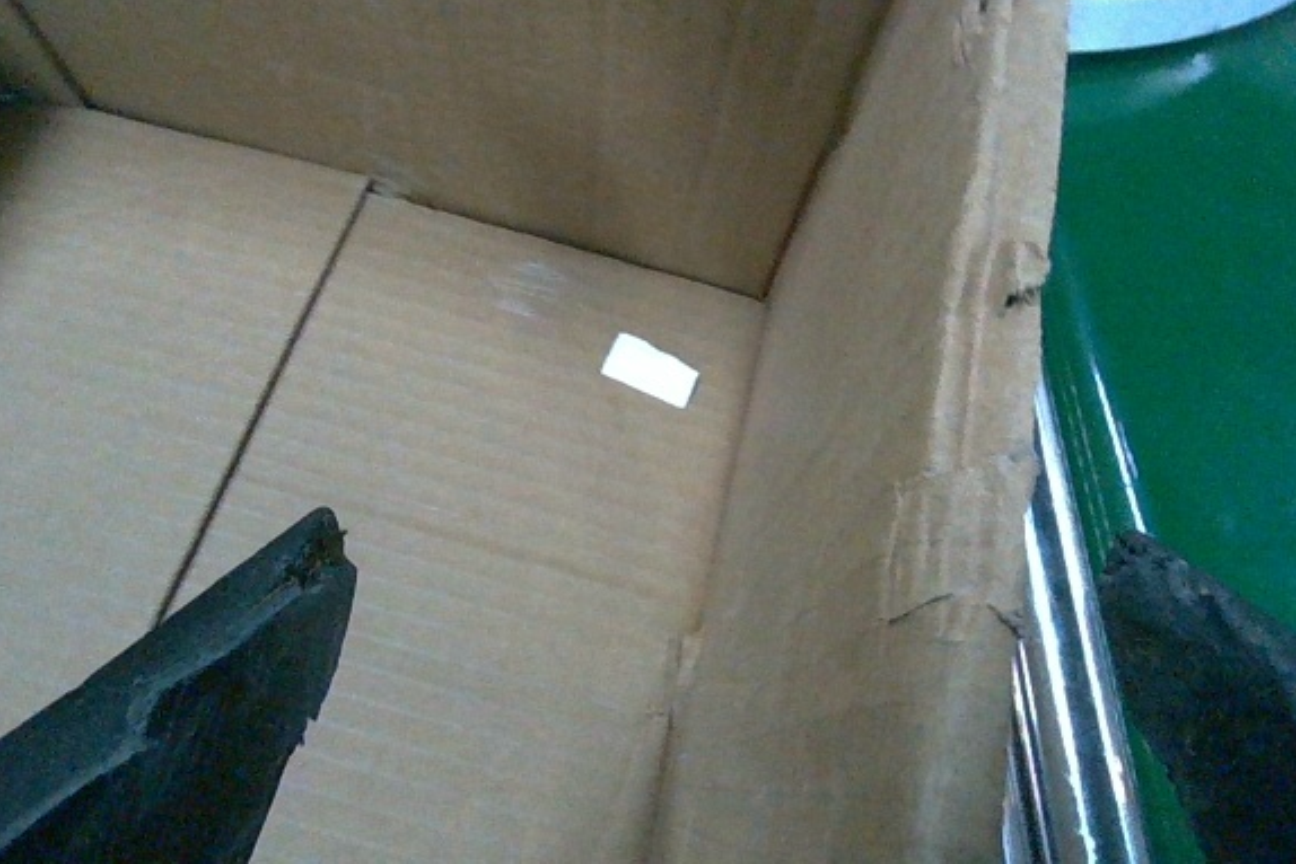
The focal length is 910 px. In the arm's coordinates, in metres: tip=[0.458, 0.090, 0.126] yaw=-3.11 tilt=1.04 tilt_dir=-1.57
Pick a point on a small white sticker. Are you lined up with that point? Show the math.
Small white sticker: pixel (640, 366)
Where the gripper would land if lowered vertically: (641, 723)
Gap right in the image ~ -0.003 m
Gap up in the image ~ 0.109 m
Image right, in the arm's axes = (cos(yaw), sin(yaw)) = (cos(-3.11), sin(-3.11)) = (-1.000, -0.032)
Image up, in the arm's axes = (-sin(yaw), cos(yaw)) = (0.032, -1.000)
Move = gap right * image right + gap up * image up = -0.003 * (-1.000, -0.032) + 0.109 * (0.032, -1.000) = (0.006, -0.109) m
Target = tip + move = (0.458, 0.090) + (0.006, -0.109) = (0.464, -0.019) m
Distance to move = sqrt(0.006**2 + (-0.109)**2) = 0.109 m
Lined up (within 0.02 m)? 0.109 >= 0.02, so no
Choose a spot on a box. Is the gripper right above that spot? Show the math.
Box: pixel (418, 91)
Where the gripper would land if lowered vertically: (641, 723)
Gap right in the image ~ -0.073 m
Gap up in the image ~ 0.166 m
Image right, in the arm's axes = (cos(yaw), sin(yaw)) = (cos(-3.11), sin(-3.11)) = (-1.000, -0.032)
Image up, in the arm's axes = (-sin(yaw), cos(yaw)) = (0.032, -1.000)
Move = gap right * image right + gap up * image up = -0.073 * (-1.000, -0.032) + 0.166 * (0.032, -1.000) = (0.078, -0.164) m
Target = tip + move = (0.458, 0.090) + (0.078, -0.164) = (0.536, -0.074) m
Distance to move = sqrt(0.078**2 + (-0.164)**2) = 0.182 m
Lined up (within 0.02 m)? 0.182 >= 0.02, so no
